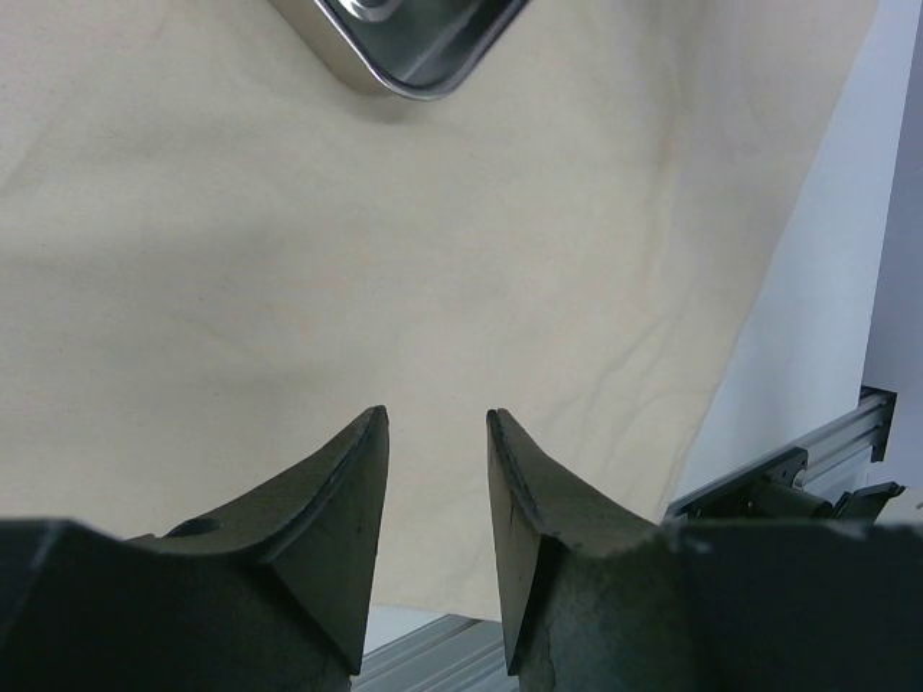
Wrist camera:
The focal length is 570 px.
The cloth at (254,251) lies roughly 0.139 metres from the fingertips.
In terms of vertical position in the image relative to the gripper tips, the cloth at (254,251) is further up.
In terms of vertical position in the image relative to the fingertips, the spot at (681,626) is further down.
